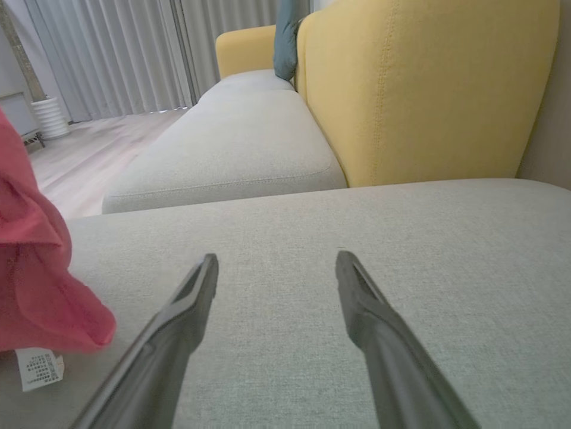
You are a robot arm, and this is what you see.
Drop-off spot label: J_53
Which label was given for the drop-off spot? J_53
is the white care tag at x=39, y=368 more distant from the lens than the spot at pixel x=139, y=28 No
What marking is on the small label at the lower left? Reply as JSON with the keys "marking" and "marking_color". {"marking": "small printed text", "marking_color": "dark"}
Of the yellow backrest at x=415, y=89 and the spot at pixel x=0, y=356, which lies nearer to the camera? The spot at pixel x=0, y=356
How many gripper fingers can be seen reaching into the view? Two
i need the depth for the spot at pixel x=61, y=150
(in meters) 2.47 metres
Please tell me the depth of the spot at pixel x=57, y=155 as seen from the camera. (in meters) 2.34 metres
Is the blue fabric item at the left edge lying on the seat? The fabric item at the left edge is pinkish red, not blue.
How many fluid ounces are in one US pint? 16 fluid ounces
